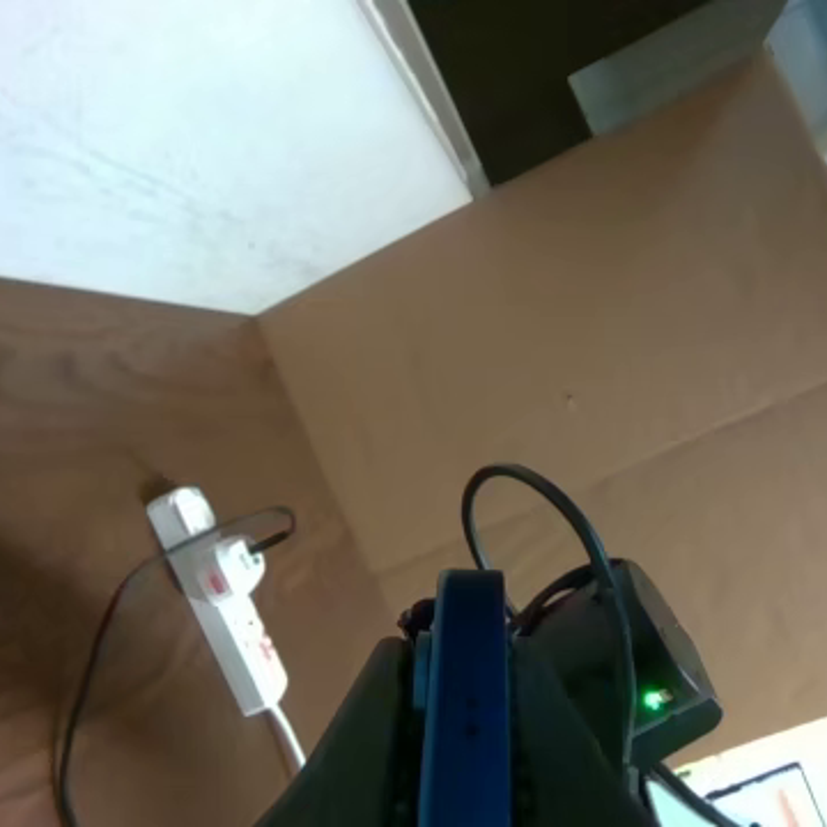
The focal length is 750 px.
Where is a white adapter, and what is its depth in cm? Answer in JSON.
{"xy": [214, 563], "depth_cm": 62.1}
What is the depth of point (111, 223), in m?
0.574
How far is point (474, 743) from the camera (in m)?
0.070
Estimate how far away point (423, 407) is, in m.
1.033
